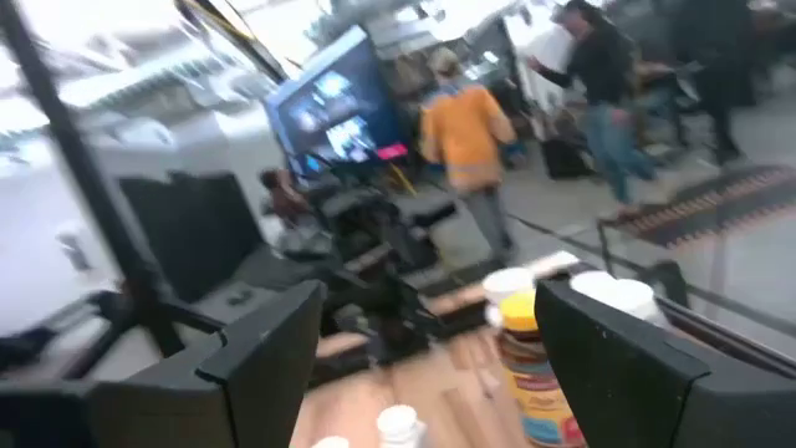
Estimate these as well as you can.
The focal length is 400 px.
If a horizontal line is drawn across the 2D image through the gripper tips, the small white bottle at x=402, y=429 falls below it.
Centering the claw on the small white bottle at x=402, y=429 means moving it 0.004 metres left and 0.280 metres down.
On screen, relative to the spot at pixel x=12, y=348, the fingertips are higher.
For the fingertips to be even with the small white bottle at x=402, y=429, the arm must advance 0.212 metres.
